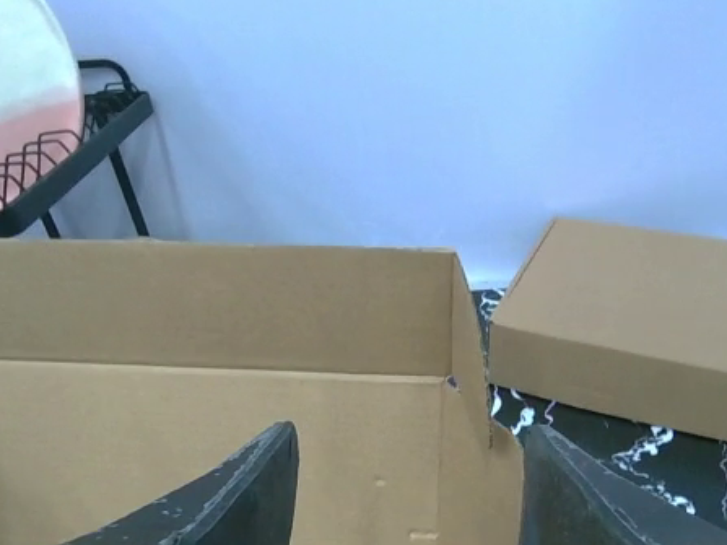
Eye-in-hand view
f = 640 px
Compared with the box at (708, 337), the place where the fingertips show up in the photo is lower.
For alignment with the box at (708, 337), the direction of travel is right.
